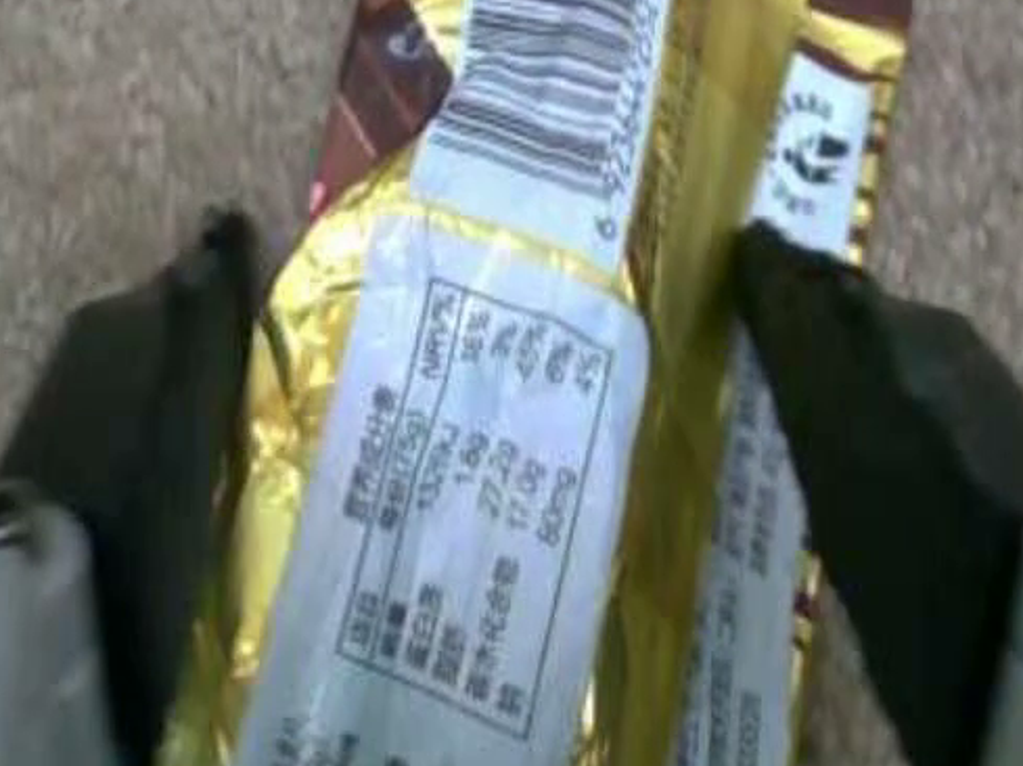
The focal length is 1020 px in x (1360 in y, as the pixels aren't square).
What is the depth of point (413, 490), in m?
0.108
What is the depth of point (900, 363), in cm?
9.6
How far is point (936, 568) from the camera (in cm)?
8.9
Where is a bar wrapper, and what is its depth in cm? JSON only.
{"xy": [427, 741], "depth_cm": 10.3}
